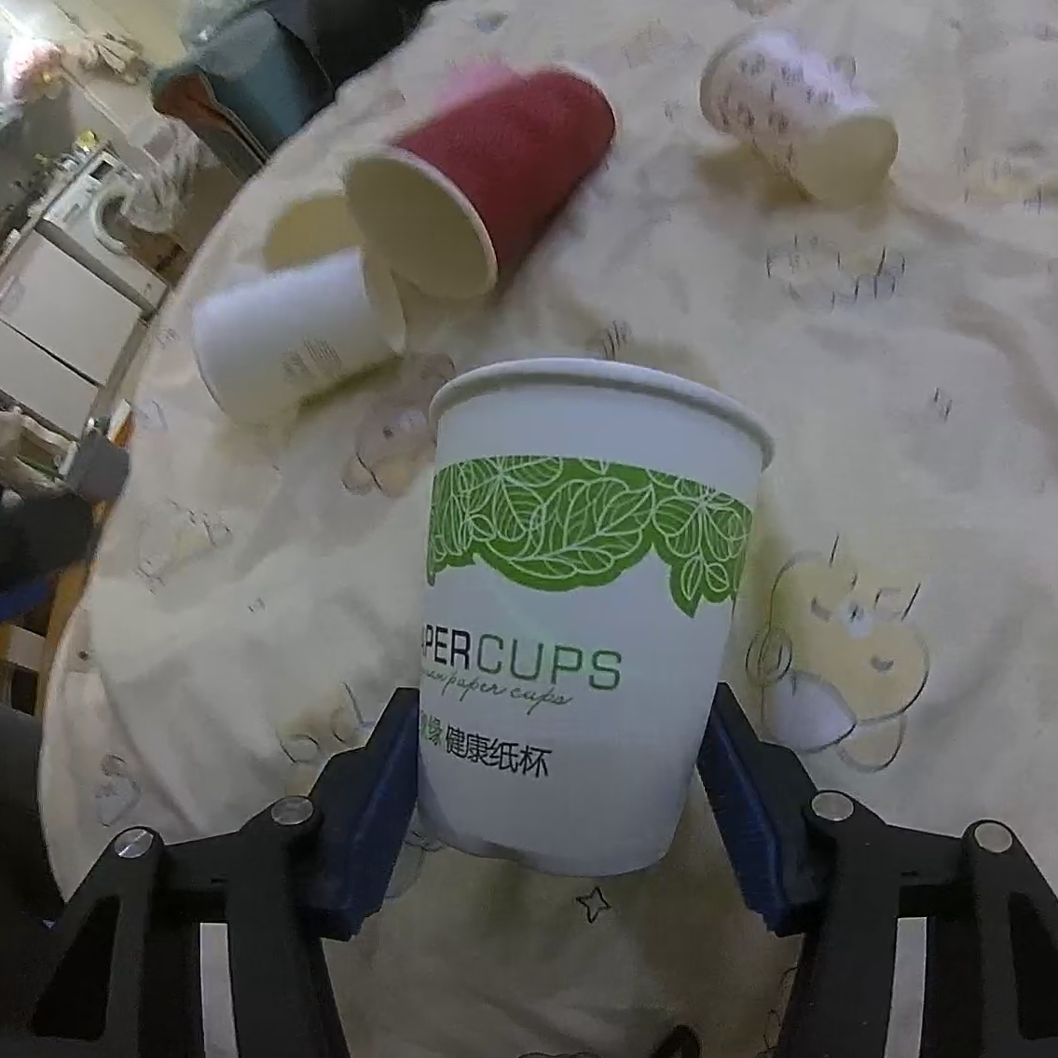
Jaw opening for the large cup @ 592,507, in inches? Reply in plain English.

Around 2.1 inches across.

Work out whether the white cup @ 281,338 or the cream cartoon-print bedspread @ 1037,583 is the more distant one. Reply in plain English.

The white cup, by depth.

